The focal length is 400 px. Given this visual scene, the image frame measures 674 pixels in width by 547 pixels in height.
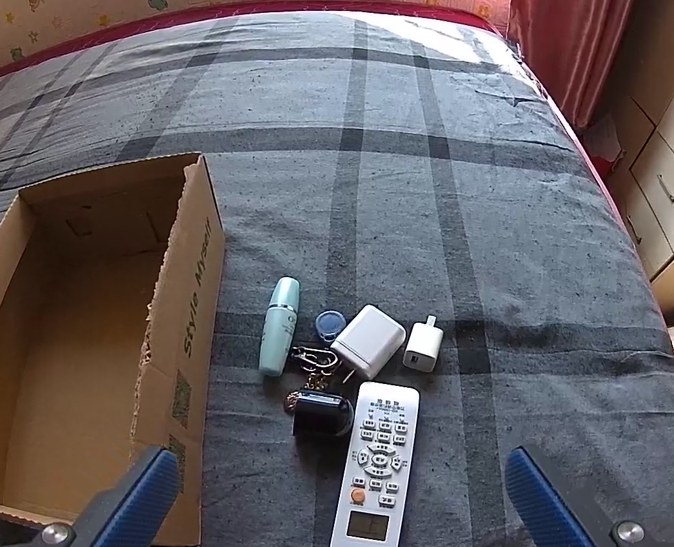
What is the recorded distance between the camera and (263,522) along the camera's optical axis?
237 millimetres

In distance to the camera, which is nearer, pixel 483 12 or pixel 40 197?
pixel 40 197

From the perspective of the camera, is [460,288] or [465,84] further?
[465,84]

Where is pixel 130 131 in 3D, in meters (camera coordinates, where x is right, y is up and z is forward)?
(-0.319, 0.233, 0.536)

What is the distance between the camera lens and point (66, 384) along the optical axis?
0.297 m

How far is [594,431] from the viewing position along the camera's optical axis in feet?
0.869

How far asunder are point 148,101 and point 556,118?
2.305 ft

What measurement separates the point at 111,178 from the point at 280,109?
31.1 cm

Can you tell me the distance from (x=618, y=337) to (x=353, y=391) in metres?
0.272

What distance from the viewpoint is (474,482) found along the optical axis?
253 mm

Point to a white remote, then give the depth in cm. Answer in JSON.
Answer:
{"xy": [375, 470], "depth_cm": 25.1}

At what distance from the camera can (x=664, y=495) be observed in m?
0.216

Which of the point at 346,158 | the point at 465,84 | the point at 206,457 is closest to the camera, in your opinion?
the point at 206,457

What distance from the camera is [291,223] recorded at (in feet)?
1.342

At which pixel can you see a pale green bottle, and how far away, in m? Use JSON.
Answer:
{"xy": [279, 326], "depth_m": 0.317}

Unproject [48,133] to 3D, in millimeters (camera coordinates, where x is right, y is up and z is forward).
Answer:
(-540, 290, 575)

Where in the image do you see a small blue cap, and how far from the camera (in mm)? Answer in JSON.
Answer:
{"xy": [329, 325], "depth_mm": 335}

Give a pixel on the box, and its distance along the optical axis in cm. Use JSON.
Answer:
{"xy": [188, 299], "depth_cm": 26.7}

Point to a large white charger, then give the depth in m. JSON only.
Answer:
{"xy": [366, 341], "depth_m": 0.309}

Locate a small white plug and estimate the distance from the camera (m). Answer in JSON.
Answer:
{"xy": [424, 344], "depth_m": 0.307}

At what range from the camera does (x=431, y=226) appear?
41.1 centimetres

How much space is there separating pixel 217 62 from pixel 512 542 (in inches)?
32.65

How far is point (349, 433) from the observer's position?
27.9cm
